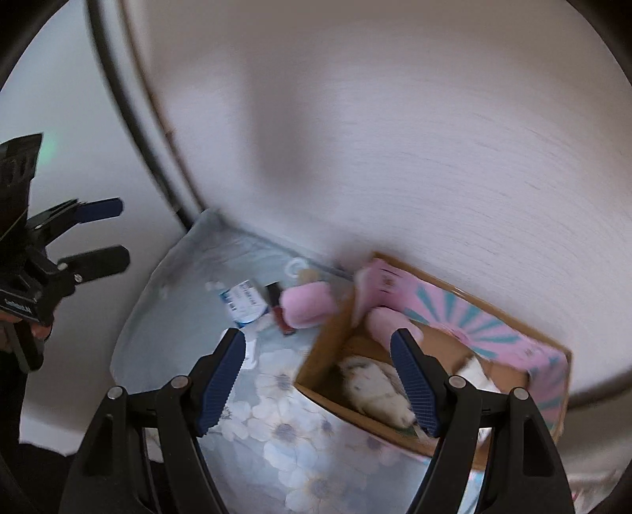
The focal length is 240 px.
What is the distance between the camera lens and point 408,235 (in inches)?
9.78

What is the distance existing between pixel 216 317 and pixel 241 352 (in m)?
0.279

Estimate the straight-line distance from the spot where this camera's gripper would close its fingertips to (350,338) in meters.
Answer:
0.190

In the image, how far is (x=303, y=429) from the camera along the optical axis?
25.4 cm

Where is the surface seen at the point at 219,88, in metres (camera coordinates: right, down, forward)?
(-0.125, -0.233, 0.236)

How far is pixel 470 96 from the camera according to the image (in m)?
0.117

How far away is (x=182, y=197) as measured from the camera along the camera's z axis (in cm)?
41.8

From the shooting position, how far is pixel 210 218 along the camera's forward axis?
0.450 m

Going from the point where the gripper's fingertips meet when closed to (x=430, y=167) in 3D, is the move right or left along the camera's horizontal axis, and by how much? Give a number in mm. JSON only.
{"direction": "right", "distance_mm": 98}

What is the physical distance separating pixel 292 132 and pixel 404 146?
123 millimetres

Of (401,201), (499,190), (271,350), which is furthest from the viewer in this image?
(271,350)

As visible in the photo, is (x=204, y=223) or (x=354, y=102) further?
(x=204, y=223)

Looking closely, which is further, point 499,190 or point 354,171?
point 354,171

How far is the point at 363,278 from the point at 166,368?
0.318 meters

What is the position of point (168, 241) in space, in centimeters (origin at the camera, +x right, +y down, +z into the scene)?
(-29.6, -5.3, 42.6)

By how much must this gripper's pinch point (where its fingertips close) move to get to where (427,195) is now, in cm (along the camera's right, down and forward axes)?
(10.2, -10.3, 7.2)

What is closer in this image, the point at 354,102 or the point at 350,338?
the point at 354,102

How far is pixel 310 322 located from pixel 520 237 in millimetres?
277

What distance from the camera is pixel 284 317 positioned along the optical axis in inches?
13.15

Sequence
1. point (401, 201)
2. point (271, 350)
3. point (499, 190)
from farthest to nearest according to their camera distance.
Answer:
1. point (271, 350)
2. point (401, 201)
3. point (499, 190)

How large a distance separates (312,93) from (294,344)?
11.96 inches

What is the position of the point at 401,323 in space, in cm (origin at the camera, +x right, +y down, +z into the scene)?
(10.3, 6.6, 27.3)

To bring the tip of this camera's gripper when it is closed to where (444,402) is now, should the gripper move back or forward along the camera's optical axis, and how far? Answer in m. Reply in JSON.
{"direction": "back", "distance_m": 0.066}

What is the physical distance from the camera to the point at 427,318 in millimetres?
291

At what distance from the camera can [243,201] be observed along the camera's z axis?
1.274 feet

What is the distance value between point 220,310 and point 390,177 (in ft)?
0.991

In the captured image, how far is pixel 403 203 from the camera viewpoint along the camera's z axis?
22.3cm
